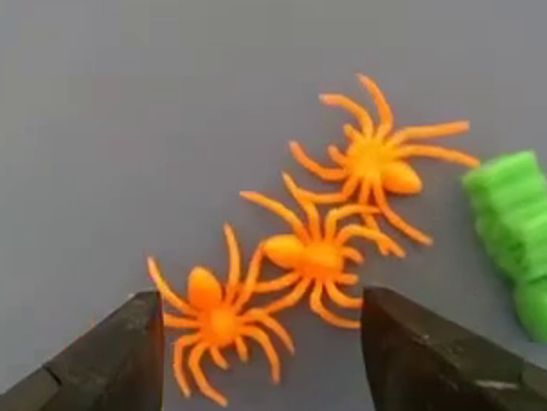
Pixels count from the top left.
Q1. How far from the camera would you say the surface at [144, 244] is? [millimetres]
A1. about 118 mm

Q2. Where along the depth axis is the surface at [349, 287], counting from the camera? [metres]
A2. about 0.119 m

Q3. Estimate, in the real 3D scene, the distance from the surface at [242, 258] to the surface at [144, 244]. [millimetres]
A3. about 20 mm

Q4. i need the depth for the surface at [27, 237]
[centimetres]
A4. about 11.7 cm

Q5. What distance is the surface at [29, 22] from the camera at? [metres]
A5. about 0.126 m

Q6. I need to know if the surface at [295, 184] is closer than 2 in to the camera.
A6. no

